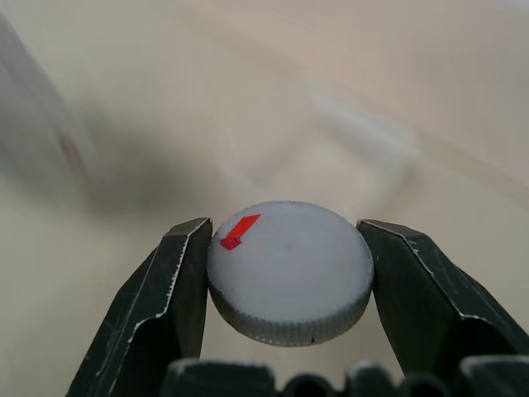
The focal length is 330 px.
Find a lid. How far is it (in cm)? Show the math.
Location: (289, 268)
Edges: (207, 274), (373, 274)
Size in the image = 373 − 207 = 166 px
Physical size ≈ 4.3 cm
Depth = focal length × physical size ÷ size in the image = 330 × 4.3 ÷ 166 = 8.5 cm
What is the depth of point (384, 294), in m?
0.08
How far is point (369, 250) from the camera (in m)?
0.09
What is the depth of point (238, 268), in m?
0.08
